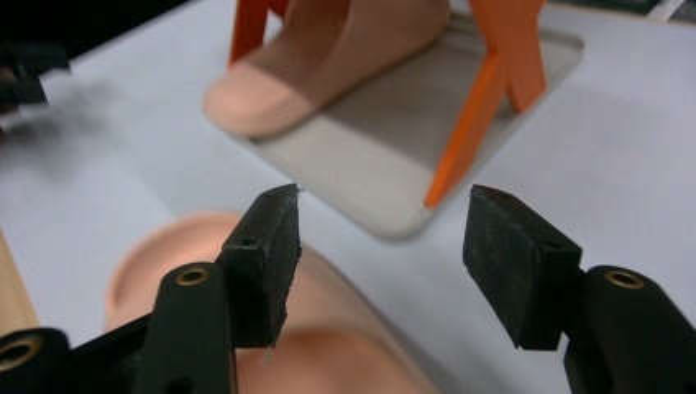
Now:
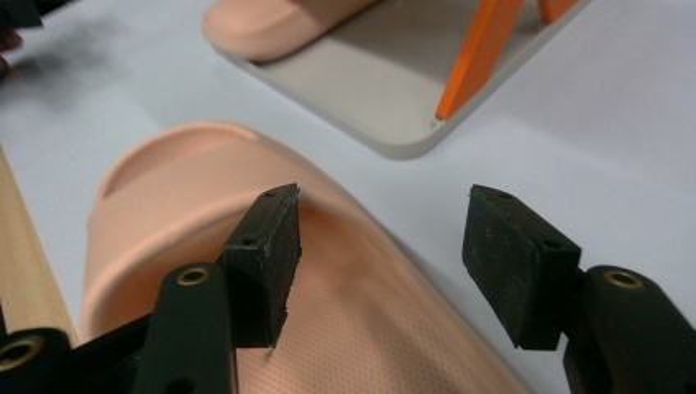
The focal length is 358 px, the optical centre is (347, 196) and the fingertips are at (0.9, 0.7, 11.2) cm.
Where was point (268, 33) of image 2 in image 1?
[265, 114]
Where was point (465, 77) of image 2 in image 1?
[454, 162]
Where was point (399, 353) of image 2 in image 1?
out of view
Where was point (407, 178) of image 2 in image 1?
[400, 262]
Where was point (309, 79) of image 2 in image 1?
[304, 158]
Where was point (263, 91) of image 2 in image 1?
[261, 167]
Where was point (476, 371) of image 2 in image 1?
out of view
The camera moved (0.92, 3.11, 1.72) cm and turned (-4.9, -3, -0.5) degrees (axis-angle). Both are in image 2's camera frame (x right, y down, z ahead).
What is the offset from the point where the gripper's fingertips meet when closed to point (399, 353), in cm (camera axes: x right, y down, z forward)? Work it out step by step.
In image 1: out of view, so can't triangulate
Estimated depth ~ 14.0 cm
Right of the camera = (x - centre x) * depth / focal length = (399 - 347) * 14.0 / 358 = 2.0 cm
Down from the camera = (y - centre y) * depth / focal length = (353 - 196) * 14.0 / 358 = 6.1 cm
Offset = (right, down, depth) - fingertips = (2.0, 6.1, 14.0) - (0.9, 0.7, 11.2) = (1.1, 5.4, 2.8) cm
If I closed now, would that point be between the fingertips? no
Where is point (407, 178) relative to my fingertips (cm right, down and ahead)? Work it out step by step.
In image 1: (400, 262)
Lens distortion: small
Corrected for the turn = (400, 262) rotated by (4.9, 3, 0.5) degrees = (418, 232)
Disparity in y = 232 - 178 = 54 px
Pixels from centre = 232 - 196 = 36 px
Depth = (focal length * move down - pixels from centre * move ahead) / disparity = (358 * 3.11 - 36 * 1.72) / 54 = (1113.38 - 61.92) / 54 = 1051.46 / 54 = 19.5 cm
Right of the camera = (x - centre x) * depth / focal length = (407 - 347) * 19.5 / 358 = 3.3 cm
Down from the camera = (y - centre y) * depth / focal length = (178 - 196) * 19.5 / 358 = -1.0 cm
Offset = (right, down, depth) - fingertips = (3.3, -1.0, 19.5) - (0.9, 0.7, 11.2) = (2.4, -1.7, 8.3) cm
If I closed now, would that point be between the fingertips? no
